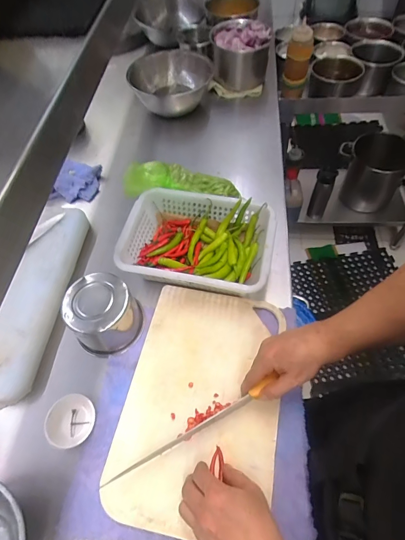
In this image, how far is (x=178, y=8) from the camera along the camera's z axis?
3.203 feet

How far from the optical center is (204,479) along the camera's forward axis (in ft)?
1.332

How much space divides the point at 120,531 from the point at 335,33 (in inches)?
56.76

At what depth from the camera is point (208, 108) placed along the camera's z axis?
90.5cm

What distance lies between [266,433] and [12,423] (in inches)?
15.25

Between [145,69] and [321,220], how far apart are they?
1004 millimetres

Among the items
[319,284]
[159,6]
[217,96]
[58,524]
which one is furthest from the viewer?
[319,284]

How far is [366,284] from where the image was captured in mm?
1560

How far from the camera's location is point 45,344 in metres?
0.564

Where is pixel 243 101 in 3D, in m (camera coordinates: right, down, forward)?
(0.111, -0.456, 0.898)

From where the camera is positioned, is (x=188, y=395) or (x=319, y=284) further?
(x=319, y=284)

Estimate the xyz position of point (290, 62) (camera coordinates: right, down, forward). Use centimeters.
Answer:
(23.4, -55.3, 88.6)

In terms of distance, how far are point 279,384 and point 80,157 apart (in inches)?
28.75

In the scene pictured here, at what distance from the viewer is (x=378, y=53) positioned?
1096 mm

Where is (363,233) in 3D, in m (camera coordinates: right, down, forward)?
(0.812, -0.183, 1.674)

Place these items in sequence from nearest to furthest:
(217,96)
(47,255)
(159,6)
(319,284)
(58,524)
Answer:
(58,524) → (47,255) → (217,96) → (159,6) → (319,284)

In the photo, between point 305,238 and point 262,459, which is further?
point 305,238

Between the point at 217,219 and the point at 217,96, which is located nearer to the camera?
the point at 217,219

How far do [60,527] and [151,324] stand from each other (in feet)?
0.987

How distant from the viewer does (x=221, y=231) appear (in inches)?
25.57

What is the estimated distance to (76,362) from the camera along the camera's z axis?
1.803 feet

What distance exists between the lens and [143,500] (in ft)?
1.452

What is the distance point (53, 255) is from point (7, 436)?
1.005ft
